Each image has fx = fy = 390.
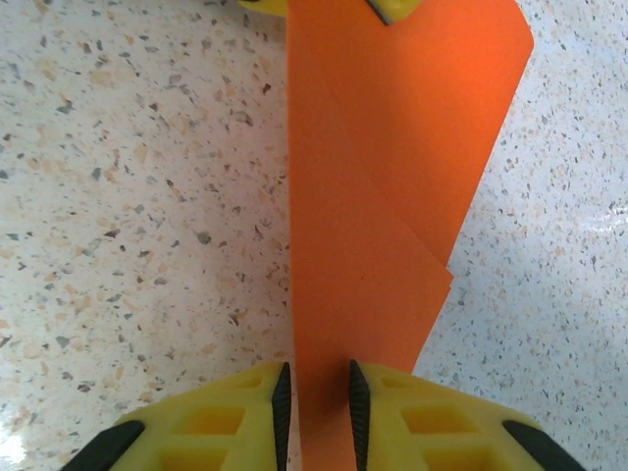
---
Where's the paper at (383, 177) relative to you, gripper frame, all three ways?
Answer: right: 2.0 cm, up: 3.5 cm, forward: 5.3 cm
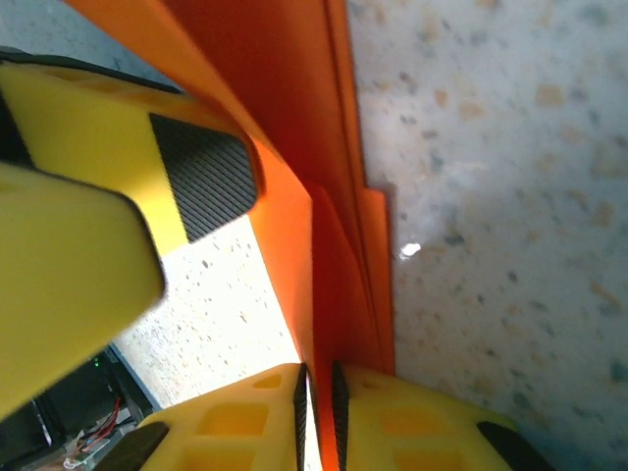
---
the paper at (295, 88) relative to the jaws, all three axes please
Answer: left: 0.5 cm, up: 6.6 cm, forward: 0.2 cm
